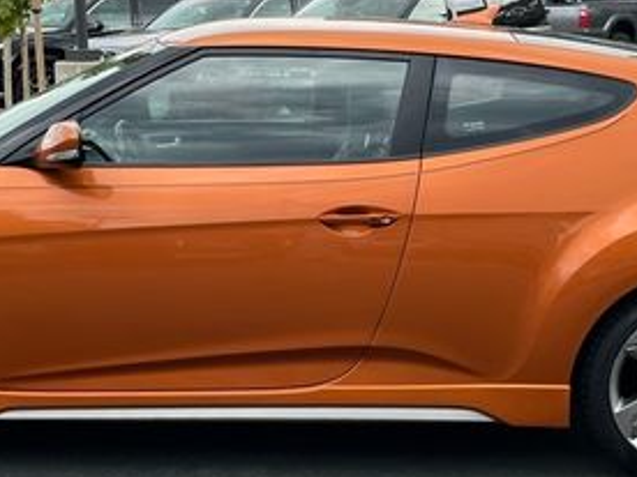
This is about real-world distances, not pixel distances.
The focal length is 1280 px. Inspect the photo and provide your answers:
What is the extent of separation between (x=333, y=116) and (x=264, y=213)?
441mm

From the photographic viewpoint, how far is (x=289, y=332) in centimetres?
432

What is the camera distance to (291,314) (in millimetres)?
4292

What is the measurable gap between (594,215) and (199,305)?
1.35 metres

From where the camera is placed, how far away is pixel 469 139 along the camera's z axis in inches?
172

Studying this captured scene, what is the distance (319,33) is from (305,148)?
1.45 feet

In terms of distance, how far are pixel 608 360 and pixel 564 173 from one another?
0.65 metres

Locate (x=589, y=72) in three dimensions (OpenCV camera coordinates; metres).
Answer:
(0.94, -0.58, 4.50)

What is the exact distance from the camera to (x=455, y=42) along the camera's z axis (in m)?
4.53

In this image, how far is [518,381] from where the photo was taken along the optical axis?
436 cm

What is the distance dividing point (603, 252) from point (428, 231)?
577 millimetres

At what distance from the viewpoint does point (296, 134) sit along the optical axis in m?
4.40

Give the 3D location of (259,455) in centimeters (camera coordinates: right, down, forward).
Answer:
(-22, 80, 473)

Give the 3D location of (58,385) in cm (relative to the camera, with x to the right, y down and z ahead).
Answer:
(-90, 51, 438)

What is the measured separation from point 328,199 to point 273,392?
69 cm

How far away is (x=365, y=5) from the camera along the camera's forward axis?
16.2 meters

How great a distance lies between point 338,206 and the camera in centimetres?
425

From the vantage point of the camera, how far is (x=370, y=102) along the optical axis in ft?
14.5
